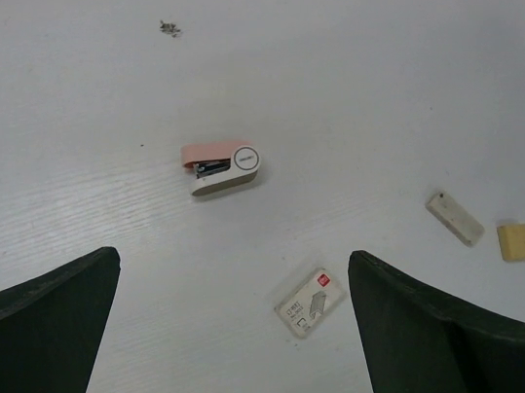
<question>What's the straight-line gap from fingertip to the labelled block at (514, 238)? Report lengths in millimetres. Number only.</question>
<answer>322</answer>
